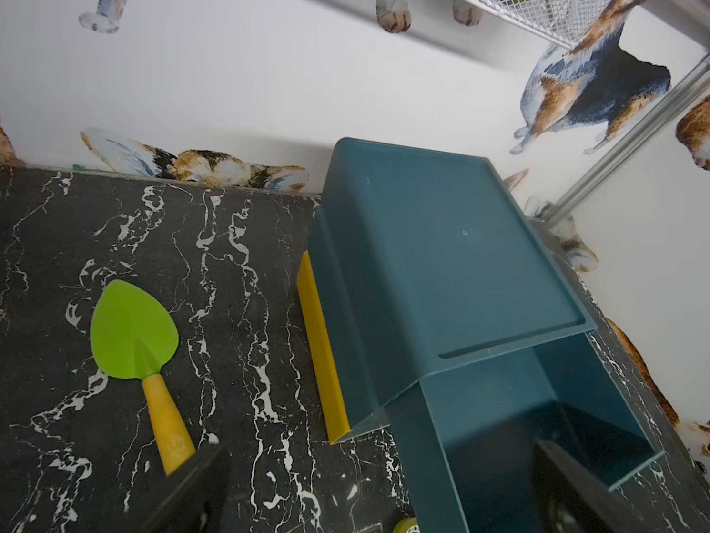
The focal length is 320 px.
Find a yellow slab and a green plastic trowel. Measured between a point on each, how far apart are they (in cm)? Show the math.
Yellow slab: at (317, 334), depth ≈ 36.1 cm
Green plastic trowel: at (133, 328), depth ≈ 33.6 cm
Gap in the image plane ≈ 18.8 cm
Depth gap = 36.1 - 33.6 = 2.5 cm
Distance = √(gap in the image plane² + depth gap²) = √(18.8² + 2.5²) = 19.0 cm
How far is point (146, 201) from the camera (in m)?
0.42
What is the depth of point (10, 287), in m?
0.32
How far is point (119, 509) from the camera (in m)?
0.27
